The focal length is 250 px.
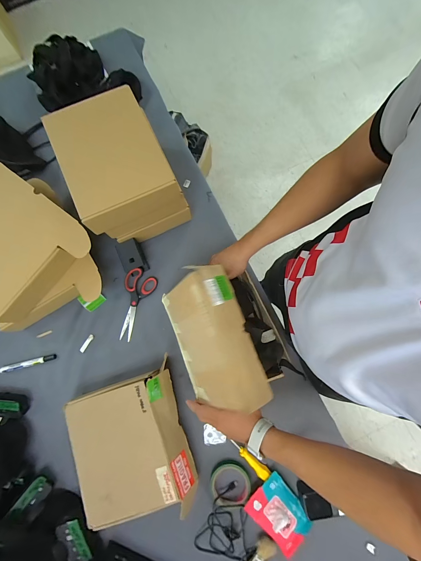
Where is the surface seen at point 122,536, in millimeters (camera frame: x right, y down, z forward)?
(-202, 590, 577)

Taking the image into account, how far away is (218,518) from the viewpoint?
1.844 ft

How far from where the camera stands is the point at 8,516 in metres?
0.523

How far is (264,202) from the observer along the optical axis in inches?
57.69

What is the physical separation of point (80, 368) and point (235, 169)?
1317 millimetres

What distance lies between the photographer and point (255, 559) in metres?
0.543

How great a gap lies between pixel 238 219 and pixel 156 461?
1220 millimetres

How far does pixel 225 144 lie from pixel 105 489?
1655 millimetres

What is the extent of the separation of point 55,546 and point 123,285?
0.558m

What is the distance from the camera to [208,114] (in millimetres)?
1585

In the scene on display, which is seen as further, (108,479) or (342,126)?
(342,126)

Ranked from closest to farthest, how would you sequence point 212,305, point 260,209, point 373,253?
point 373,253, point 212,305, point 260,209

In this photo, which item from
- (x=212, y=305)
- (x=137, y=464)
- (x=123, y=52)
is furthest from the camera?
(x=123, y=52)

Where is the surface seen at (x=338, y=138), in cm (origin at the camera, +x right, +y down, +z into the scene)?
(74.4, -82.2, 145.3)

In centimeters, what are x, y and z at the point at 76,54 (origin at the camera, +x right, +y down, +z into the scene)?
(-38.7, -65.5, 72.4)

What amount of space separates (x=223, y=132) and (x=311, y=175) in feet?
4.452

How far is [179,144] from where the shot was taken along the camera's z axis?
75.9 centimetres

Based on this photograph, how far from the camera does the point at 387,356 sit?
0.244 m

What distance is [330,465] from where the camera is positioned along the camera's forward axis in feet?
1.183

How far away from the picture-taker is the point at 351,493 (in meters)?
0.332

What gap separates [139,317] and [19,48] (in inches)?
88.26

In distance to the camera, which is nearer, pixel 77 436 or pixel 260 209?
pixel 77 436

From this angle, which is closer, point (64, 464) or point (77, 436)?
point (77, 436)
